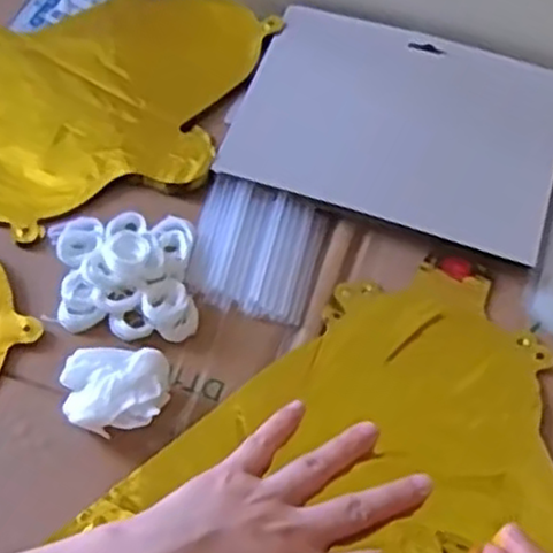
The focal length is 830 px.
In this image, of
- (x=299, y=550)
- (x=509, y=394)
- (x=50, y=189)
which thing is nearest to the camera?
(x=299, y=550)

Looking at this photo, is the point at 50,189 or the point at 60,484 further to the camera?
the point at 50,189

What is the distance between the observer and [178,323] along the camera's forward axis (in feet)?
1.506

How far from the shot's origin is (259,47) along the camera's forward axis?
0.598 metres

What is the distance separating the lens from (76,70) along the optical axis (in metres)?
0.577

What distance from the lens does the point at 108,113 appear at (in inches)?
21.76

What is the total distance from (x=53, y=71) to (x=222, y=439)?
0.293 m

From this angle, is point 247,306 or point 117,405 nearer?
point 117,405

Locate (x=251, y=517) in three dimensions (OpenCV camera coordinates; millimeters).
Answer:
(-11, 112, 379)

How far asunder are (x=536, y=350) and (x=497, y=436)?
0.059m

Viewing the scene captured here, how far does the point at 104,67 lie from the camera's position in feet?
1.920

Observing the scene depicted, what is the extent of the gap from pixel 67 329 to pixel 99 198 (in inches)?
3.77

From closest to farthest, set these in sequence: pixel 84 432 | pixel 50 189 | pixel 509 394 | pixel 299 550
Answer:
pixel 299 550 < pixel 84 432 < pixel 509 394 < pixel 50 189

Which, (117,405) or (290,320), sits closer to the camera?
(117,405)

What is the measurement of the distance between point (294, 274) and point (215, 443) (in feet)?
0.386

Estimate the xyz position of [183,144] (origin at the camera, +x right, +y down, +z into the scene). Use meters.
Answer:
(-0.060, -0.083, 0.541)

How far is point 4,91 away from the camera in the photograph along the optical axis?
55.6 cm

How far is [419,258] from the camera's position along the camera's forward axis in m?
0.516

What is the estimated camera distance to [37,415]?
1.385 feet

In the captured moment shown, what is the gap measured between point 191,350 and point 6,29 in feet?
0.940

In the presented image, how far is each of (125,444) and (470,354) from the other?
19.9 centimetres

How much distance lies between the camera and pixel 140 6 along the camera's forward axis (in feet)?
2.045

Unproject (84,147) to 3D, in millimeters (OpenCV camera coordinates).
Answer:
(-121, -81, 529)
